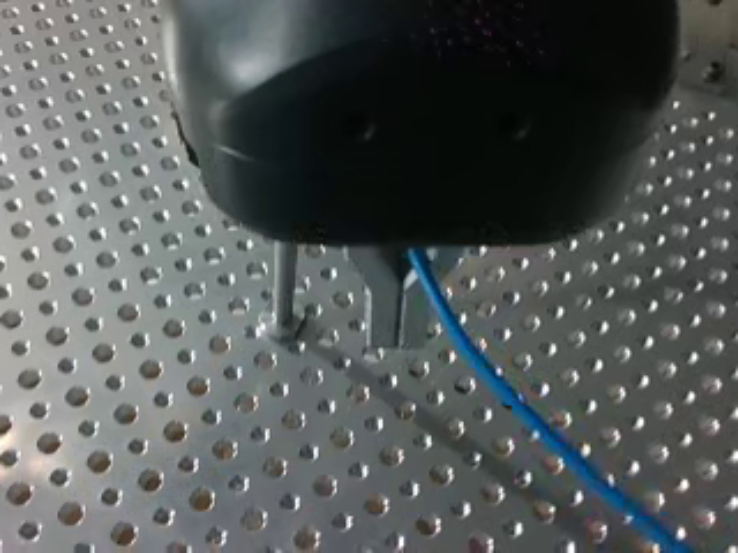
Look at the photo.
Question: How far away from the viewer does the post at (282, 286) sit? Round it.
Answer: 10 inches

Question: Quick one: depth of the point at (127, 468)? Round it.
Answer: 10 inches

Question: Is the table at (81, 346) out past 5.5 inches from the camera? Return a boolean.
Answer: True

Question: Distance of the point at (84, 362) from camera < 20 inches? Return a boolean.
Answer: True

Question: The point at (531, 275) — depth? Round it.
Answer: 13 inches

Question: Quick one: depth of the point at (494, 250)? Round it.
Answer: 13 inches

